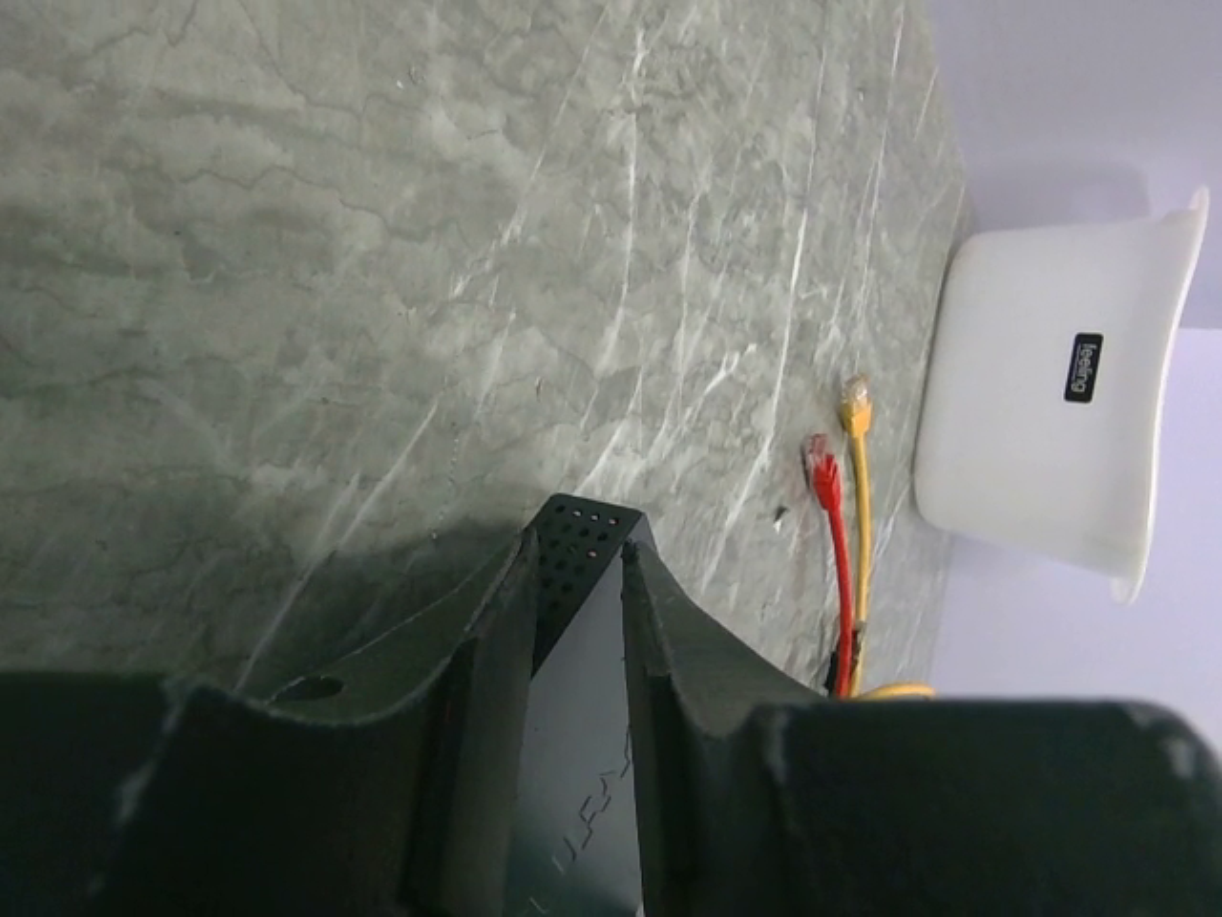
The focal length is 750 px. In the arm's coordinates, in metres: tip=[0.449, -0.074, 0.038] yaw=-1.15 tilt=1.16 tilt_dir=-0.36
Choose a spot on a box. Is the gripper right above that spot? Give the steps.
Box: at (575, 669)
Going straight down, the gripper lands at: (487, 533)
Error right in the picture ~ 0.006 m
Error up in the picture ~ -0.029 m
Picture right, in the arm's axes = (cos(yaw), sin(yaw)) = (cos(-1.15), sin(-1.15)) = (0.408, -0.913)
Picture up, in the arm's axes = (-sin(yaw), cos(yaw)) = (0.913, 0.408)
Move = error right * picture right + error up * picture up = 0.006 * (0.408, -0.913) + (-0.029) * (0.913, 0.408) = (-0.024, -0.017) m
Goal = tip + move = (0.449, -0.074) + (-0.024, -0.017) = (0.425, -0.091) m
Length of the move = sqrt((-0.024)**2 + (-0.017)**2) = 0.029 m
Lined up (within 0.02 m)? 0.029 >= 0.02, so no
